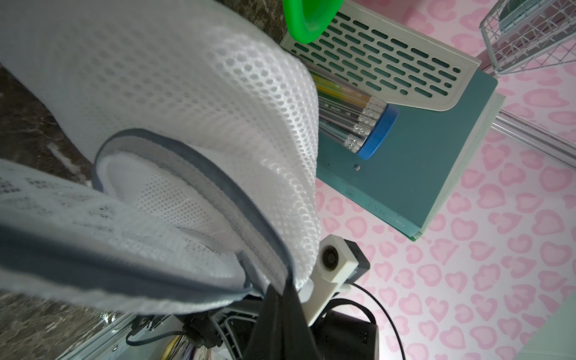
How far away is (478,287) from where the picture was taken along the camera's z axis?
24.31 inches

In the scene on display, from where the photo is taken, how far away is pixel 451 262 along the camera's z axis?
631 millimetres

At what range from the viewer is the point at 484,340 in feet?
2.036

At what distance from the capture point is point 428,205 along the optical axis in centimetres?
27.6

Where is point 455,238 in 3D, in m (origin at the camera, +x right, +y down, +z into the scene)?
(0.545, 0.172, 0.626)

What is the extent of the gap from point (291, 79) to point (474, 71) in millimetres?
362

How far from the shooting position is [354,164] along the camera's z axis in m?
0.297

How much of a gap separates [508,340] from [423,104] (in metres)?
0.800

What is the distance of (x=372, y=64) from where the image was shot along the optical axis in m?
0.311

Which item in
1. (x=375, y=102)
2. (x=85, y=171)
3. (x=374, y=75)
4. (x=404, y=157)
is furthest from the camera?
(x=374, y=75)

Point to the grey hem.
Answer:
(199, 174)

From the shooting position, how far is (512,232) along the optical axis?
59.2 cm

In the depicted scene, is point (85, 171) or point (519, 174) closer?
point (85, 171)

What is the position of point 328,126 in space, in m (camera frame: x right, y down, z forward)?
(0.060, -0.063, 0.254)

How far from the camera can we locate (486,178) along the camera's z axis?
1.970 feet

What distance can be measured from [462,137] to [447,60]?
0.356ft

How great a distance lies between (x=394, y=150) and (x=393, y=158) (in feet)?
0.036

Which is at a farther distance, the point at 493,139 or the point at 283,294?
the point at 493,139
